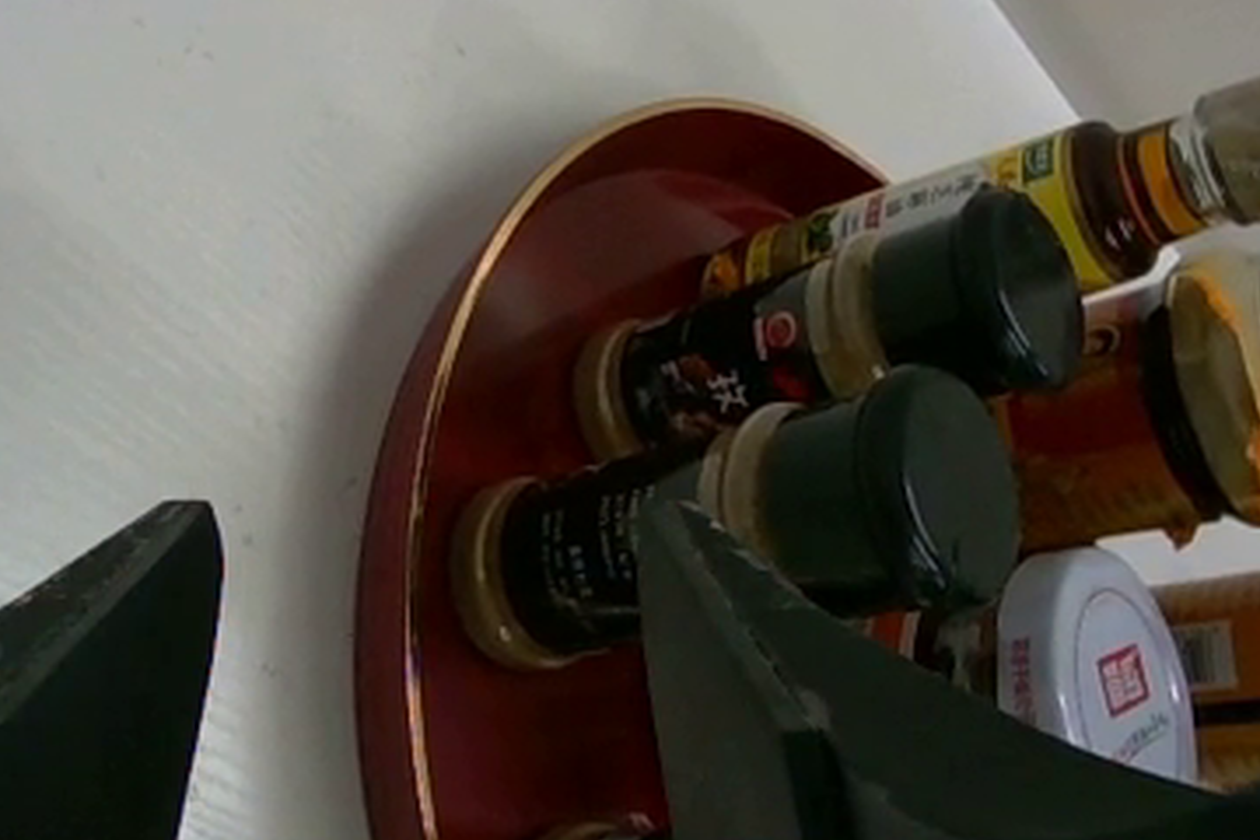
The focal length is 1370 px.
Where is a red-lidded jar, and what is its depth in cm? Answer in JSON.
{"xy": [1251, 386], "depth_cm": 28.7}
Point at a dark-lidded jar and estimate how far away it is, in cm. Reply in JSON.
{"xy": [971, 292], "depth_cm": 24.6}
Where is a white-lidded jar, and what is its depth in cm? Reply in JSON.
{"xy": [1072, 649], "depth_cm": 25.1}
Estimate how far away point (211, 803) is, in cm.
23.4
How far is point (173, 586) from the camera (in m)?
0.133
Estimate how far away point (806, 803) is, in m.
0.077
